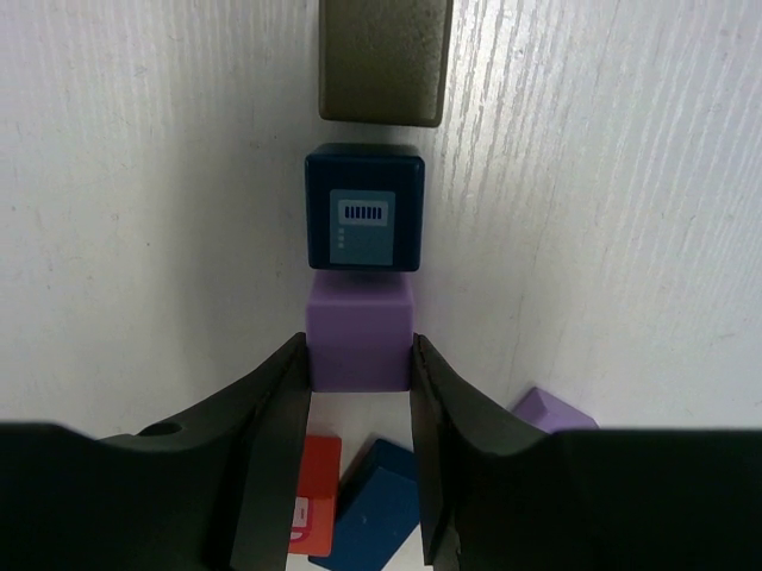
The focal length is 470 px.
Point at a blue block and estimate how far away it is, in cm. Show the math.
Position in the image: (363, 187)
Edges: (308, 206), (422, 208)
Size in the image = sqrt((422 - 308)^2 + (208 - 206)^2) = 114 px
Actual size: about 2.8 cm
Depth = focal length * actual size / size in the image = 470 * 2.8 / 114 = 11.5 cm
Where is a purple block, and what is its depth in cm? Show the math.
Position in the image: (358, 312)
Edges: (307, 331), (412, 331)
Size in the image = 412 - 307 = 105 px
Actual size: about 2.9 cm
Depth = focal length * actual size / size in the image = 470 * 2.9 / 105 = 13.0 cm
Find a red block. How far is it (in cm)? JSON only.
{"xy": [311, 528], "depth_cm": 15.8}
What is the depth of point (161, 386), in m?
0.173
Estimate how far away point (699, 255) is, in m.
0.150
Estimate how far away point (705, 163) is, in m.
0.139
